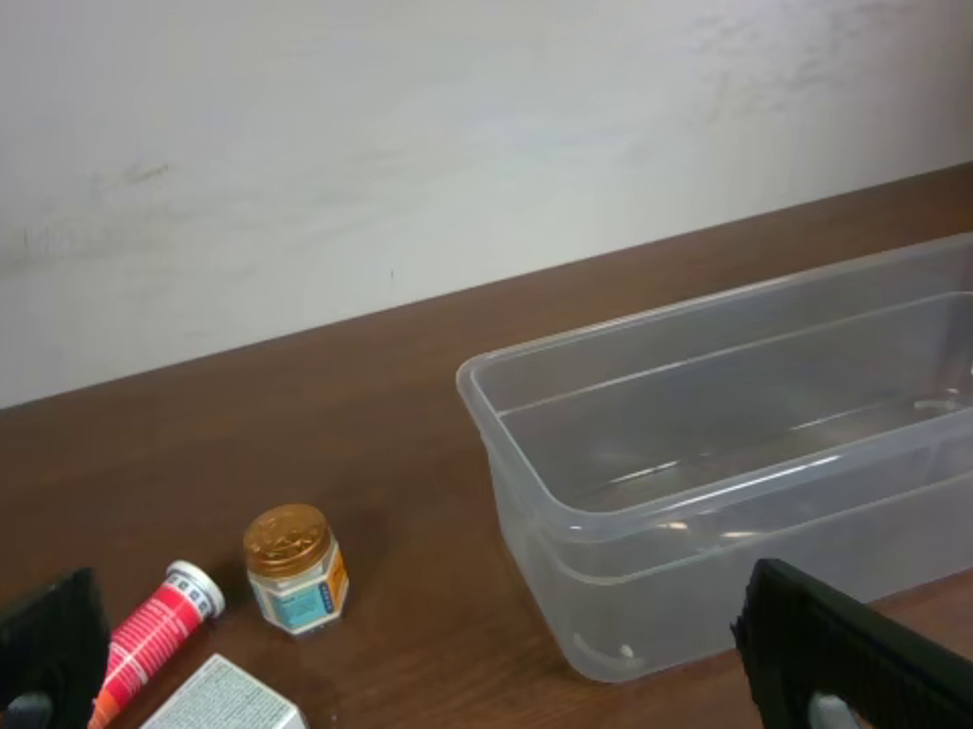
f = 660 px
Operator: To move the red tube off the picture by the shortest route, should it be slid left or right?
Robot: Left.
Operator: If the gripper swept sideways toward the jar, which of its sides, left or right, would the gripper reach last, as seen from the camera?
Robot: Left.
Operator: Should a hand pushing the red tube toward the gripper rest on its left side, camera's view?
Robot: Yes.
